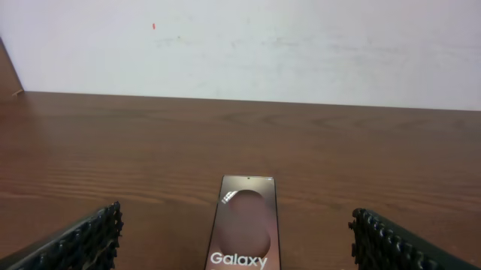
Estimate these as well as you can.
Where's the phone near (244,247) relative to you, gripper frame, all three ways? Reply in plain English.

The fingertips need to go 3 mm to the right, 151 mm down and 112 mm forward.

